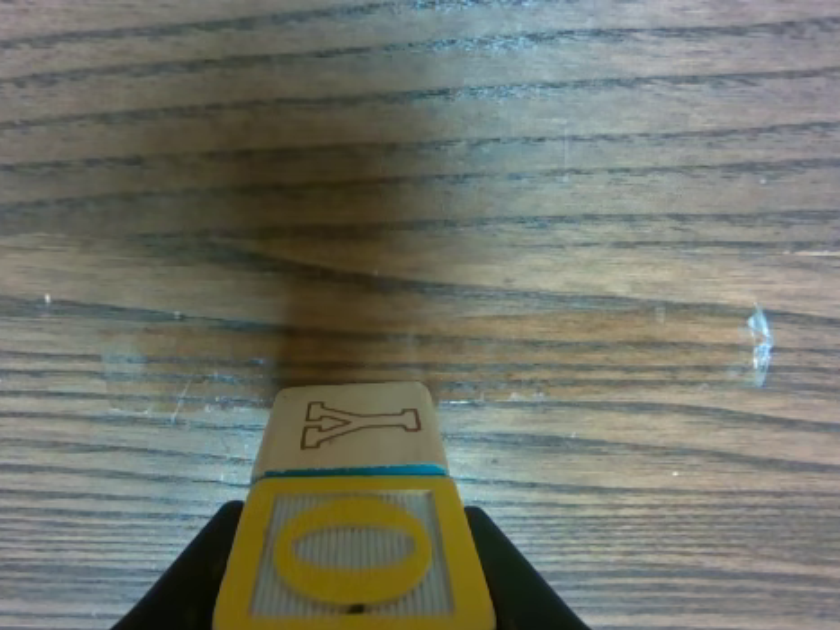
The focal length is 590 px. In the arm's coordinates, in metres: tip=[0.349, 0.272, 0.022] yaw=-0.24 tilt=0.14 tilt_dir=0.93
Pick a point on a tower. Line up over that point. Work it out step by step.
Tower: at (358, 427)
Going straight down, the gripper lands at: (365, 451)
Gap right in the picture ≈ -0.002 m
Gap up in the picture ≈ 0.014 m
Picture right, in the arm's axes = (cos(yaw), sin(yaw)) = (cos(-0.24), sin(-0.24)) = (0.971, -0.238)
Picture up, in the arm's axes = (-sin(yaw), cos(yaw)) = (0.238, 0.971)
Move = gap right × picture right + gap up × picture up = -0.002 × (0.971, -0.238) + 0.014 × (0.238, 0.971) = (0.001, 0.014) m
Target = tip + move = (0.349, 0.272) + (0.001, 0.014) = (0.350, 0.286) m
Distance to move = √(0.001² + 0.014²) = 0.014 m
Lined up before the move (within 0.02 m)? 0.014 < 0.02, so yes
